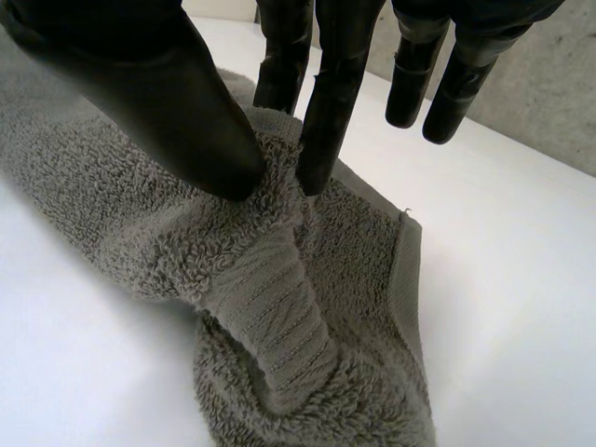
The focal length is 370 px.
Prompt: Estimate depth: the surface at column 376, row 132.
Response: 498 mm

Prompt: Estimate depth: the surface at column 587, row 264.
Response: 352 mm

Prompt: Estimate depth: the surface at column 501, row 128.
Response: 624 mm

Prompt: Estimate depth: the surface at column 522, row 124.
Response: 599 mm

